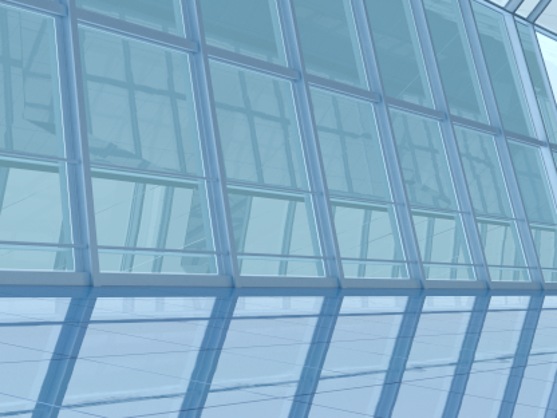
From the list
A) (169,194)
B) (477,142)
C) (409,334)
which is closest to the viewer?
(409,334)

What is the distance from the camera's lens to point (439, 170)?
3739 centimetres

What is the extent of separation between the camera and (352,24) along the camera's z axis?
133 feet

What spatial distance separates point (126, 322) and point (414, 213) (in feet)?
100

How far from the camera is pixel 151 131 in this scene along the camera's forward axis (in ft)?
146

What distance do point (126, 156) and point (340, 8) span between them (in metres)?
10.4

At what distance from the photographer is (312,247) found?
3881cm

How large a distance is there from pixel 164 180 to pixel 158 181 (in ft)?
0.98

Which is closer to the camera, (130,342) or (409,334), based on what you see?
(130,342)

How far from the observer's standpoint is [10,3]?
9.56 metres

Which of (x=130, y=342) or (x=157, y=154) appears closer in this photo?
(x=130, y=342)

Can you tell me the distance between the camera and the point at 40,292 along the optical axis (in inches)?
334

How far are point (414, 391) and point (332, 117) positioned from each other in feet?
112

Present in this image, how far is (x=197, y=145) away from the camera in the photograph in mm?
42873

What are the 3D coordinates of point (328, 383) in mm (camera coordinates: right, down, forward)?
(202, 678, 5229)

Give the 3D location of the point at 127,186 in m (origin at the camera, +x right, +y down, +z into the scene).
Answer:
(-5.70, -0.81, 44.91)

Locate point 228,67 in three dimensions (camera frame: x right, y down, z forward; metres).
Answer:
(-1.82, -4.98, 42.58)

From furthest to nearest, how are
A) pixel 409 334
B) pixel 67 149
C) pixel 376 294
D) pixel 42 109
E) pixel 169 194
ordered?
pixel 42 109 → pixel 169 194 → pixel 376 294 → pixel 67 149 → pixel 409 334

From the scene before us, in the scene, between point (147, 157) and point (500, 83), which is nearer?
point (500, 83)

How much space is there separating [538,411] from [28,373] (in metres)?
2.00

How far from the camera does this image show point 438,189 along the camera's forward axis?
3723 cm

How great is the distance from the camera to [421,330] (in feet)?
27.8

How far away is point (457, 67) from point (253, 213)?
334 inches
